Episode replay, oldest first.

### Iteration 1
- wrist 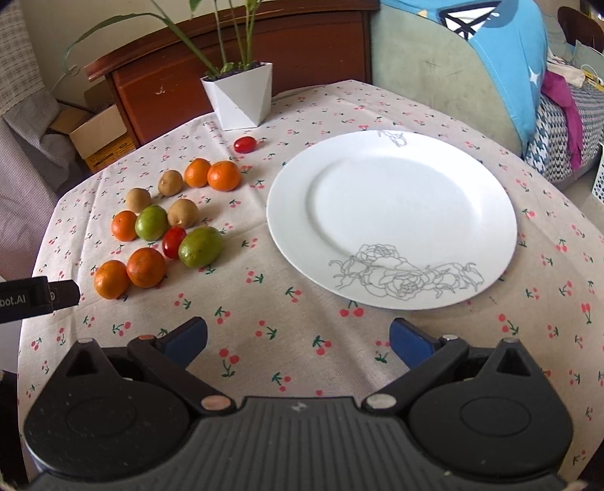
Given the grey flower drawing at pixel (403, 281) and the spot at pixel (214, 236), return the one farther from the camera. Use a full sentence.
Of the grey flower drawing at pixel (403, 281) and the spot at pixel (214, 236), the one sitting further away is the spot at pixel (214, 236).
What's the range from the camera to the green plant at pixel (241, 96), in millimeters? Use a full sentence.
By my estimate, the green plant at pixel (241, 96) is 324 mm from the camera.
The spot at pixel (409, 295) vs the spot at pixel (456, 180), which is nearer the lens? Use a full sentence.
Looking at the spot at pixel (409, 295) and the spot at pixel (456, 180), the camera sits closer to the spot at pixel (409, 295).
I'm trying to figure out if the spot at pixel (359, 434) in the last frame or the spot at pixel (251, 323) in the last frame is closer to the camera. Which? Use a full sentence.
In the comparison between the spot at pixel (359, 434) in the last frame and the spot at pixel (251, 323) in the last frame, the closer to the camera is the spot at pixel (359, 434) in the last frame.

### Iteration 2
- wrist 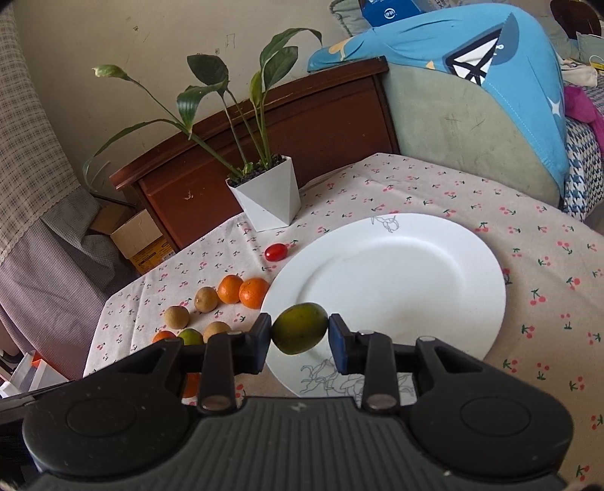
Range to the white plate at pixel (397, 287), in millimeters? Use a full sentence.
The depth of the white plate at pixel (397, 287) is 224 mm.
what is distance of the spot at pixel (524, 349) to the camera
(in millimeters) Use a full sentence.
From the viewpoint of this photo, the spot at pixel (524, 349) is 136 mm away.

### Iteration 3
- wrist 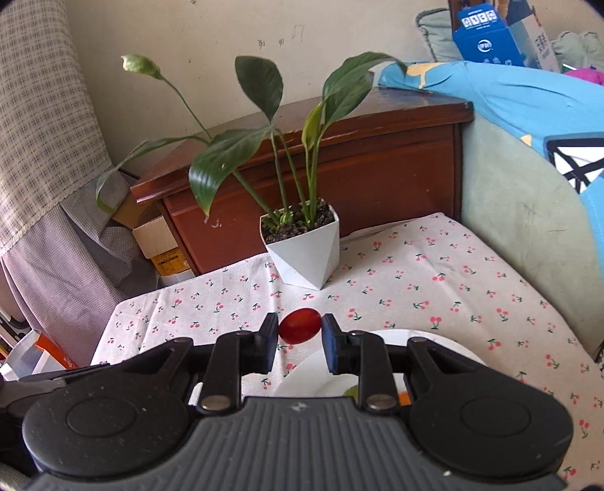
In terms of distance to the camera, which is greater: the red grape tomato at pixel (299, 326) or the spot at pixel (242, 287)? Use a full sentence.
Comparing the spot at pixel (242, 287) and the red grape tomato at pixel (299, 326), the more distant object is the spot at pixel (242, 287).
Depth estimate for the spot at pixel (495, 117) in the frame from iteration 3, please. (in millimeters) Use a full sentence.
The photo places the spot at pixel (495, 117) in the frame from iteration 3 at a depth of 264 mm.
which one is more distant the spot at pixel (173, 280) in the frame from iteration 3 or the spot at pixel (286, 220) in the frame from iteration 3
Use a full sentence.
Between the spot at pixel (173, 280) in the frame from iteration 3 and the spot at pixel (286, 220) in the frame from iteration 3, the more distant from the lens is the spot at pixel (173, 280) in the frame from iteration 3.
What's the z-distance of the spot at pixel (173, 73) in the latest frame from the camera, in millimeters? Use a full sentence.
The z-distance from the camera to the spot at pixel (173, 73) in the latest frame is 579 mm.
